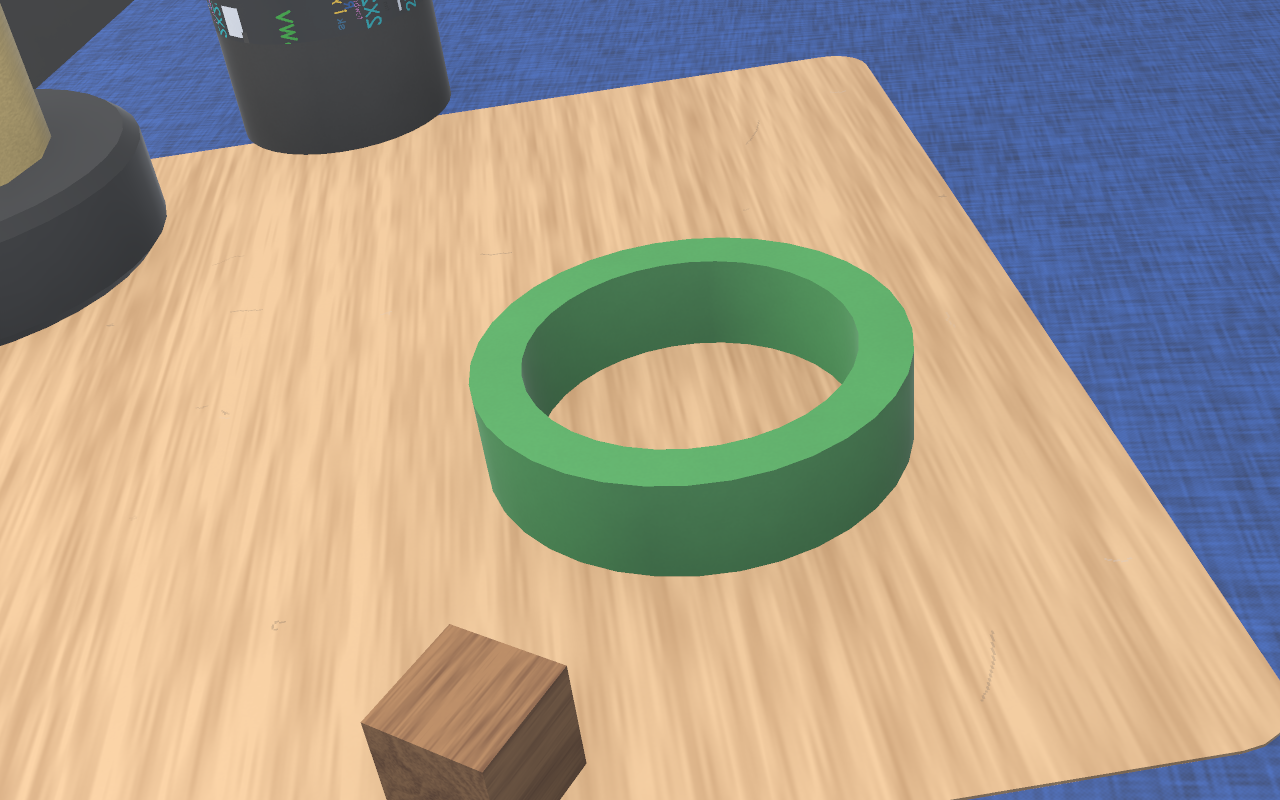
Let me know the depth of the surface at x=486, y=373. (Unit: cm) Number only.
31

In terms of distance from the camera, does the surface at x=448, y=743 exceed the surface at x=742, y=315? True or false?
False.

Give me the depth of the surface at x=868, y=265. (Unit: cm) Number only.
38

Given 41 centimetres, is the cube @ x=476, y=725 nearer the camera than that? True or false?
True.

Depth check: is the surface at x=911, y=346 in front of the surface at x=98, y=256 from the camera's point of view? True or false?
True.

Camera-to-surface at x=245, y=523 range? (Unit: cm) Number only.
32

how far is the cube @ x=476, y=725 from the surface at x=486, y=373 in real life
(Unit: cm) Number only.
11

